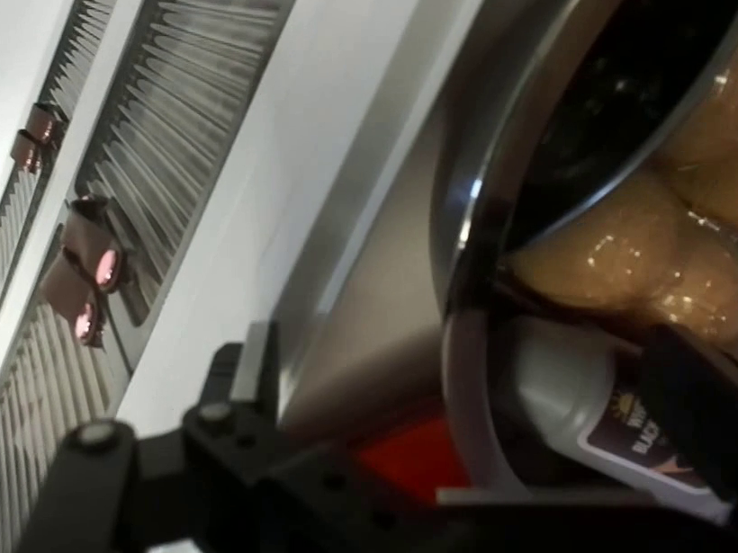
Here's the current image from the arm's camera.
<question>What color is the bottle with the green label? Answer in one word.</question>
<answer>White, though its label is dark rather than green.</answer>
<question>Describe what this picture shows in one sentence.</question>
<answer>A tilted close-up shows a shiny-rimmed container holding a white bottle with a dark label and some glossy tan rounded items, with black gripper parts at the bottom and pleated panels with brown tabs at the left.</answer>
<question>How far away does the point near [515, 152] sit from the point where this was shot? No need to be exact. Reply in plain English.</question>
<answer>15 centimeters or so.</answer>
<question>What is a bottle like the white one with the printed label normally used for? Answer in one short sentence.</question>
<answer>It is used to store its contents and dispense them when needed.</answer>
<question>What's the distance from my viewpoint to the surface at [457, 401]? No need to be exact. Reply in plain English.</question>
<answer>About 17 centimeters.</answer>
